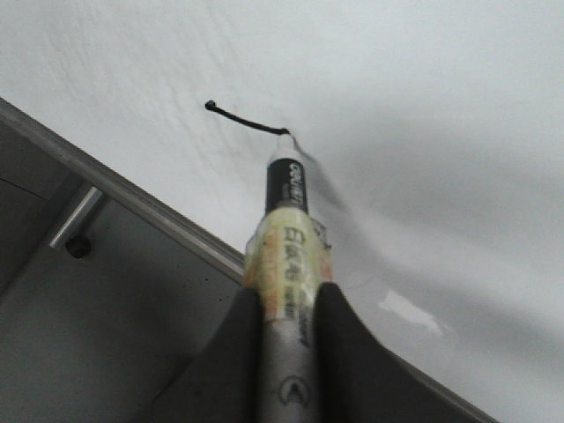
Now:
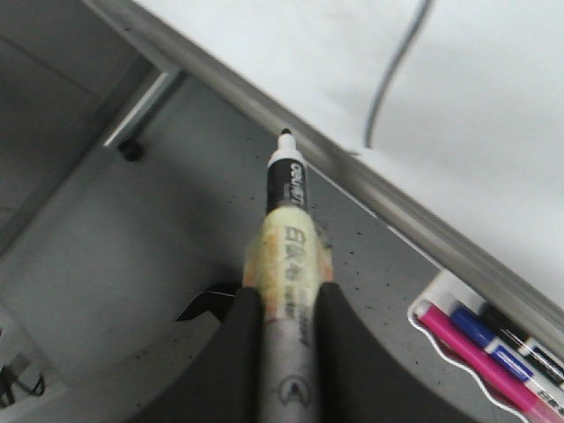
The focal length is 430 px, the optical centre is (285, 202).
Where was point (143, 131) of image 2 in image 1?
[90, 225]
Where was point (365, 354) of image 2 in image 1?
on the gripper
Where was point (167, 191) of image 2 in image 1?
[119, 284]
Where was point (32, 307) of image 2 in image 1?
out of view
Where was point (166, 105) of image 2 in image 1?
[112, 197]
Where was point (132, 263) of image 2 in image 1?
[85, 367]
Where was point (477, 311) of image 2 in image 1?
hidden
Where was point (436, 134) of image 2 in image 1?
hidden
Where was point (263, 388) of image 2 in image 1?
on the gripper
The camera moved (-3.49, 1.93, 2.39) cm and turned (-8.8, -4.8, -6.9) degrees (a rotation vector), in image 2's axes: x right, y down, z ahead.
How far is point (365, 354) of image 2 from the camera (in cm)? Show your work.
Match in image 1: it moves with the camera, so can't triangulate
Depth by eye ≈ 7.9 cm
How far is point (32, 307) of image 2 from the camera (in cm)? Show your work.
Match in image 1: out of view, so can't triangulate
Depth by eye ≈ 131.6 cm
